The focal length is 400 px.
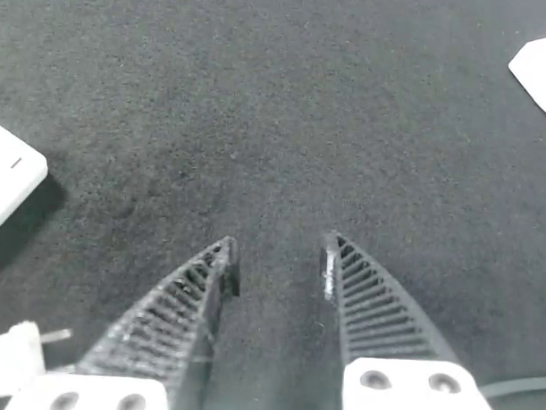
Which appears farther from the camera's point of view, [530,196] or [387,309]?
[530,196]

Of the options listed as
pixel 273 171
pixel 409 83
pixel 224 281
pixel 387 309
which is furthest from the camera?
pixel 409 83

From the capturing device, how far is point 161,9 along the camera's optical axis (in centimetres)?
24.2

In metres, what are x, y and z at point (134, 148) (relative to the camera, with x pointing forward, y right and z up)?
(0.197, -0.067, 0.027)

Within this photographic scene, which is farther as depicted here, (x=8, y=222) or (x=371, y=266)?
(x=8, y=222)

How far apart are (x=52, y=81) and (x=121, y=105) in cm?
4.0

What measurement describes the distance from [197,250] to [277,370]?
0.193 ft

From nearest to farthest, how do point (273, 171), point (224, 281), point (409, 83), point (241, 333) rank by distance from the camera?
point (224, 281) < point (241, 333) < point (273, 171) < point (409, 83)

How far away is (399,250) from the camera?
0.610 feet

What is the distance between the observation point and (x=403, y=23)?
0.256m

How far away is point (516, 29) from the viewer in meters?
0.265

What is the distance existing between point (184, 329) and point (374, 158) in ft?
0.473

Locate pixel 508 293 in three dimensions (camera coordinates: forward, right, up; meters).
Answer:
(0.182, 0.104, -0.039)

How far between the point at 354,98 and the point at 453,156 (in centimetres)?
6.1

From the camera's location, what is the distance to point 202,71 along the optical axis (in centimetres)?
22.3

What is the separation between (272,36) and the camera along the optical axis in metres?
0.241

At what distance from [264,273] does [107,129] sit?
106mm

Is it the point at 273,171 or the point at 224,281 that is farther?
the point at 273,171

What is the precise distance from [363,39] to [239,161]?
0.116 meters

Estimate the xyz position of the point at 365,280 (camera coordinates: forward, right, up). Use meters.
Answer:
(0.110, 0.025, -0.020)

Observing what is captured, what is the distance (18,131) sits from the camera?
19.6 centimetres

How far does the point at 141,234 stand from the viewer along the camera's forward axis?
0.178 m

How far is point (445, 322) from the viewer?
173mm
